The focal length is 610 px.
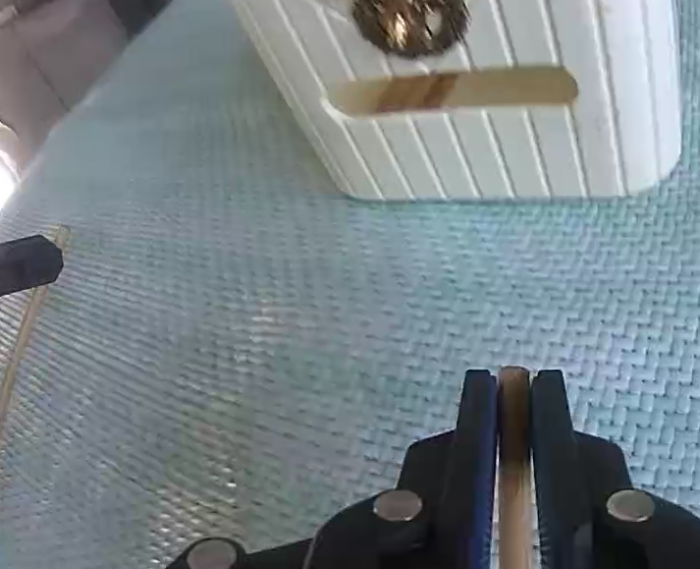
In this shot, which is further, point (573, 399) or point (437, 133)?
point (437, 133)

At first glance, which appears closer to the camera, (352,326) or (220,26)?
(352,326)

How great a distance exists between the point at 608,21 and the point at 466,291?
11.1 cm

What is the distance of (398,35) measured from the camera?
186 millimetres

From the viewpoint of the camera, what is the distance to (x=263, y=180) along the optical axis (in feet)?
1.066

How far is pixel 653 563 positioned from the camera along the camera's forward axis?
0.058 m

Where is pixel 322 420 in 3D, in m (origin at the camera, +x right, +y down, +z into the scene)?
(-0.011, 0.050, 0.220)

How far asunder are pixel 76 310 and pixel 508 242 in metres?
0.256

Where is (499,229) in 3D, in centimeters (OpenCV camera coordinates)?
(6.0, -2.2, 23.6)

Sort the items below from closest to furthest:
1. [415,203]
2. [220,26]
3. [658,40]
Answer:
[658,40] → [415,203] → [220,26]

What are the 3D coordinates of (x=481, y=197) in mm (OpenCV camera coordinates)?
(54, -36, 242)

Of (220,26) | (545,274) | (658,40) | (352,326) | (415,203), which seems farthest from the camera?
(220,26)

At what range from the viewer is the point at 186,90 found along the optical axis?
441mm

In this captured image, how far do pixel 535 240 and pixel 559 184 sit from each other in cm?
2.4

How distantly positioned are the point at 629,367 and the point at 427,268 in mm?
90

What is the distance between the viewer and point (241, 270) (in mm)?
288

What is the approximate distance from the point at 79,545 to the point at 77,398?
0.081 meters

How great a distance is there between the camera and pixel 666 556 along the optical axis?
0.189 feet

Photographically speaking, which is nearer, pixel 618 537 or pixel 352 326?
pixel 618 537

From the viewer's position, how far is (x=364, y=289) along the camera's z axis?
0.246 m

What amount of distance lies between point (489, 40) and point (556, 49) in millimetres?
22

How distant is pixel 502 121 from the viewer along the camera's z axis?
0.665 ft

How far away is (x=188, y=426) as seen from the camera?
9.72 inches
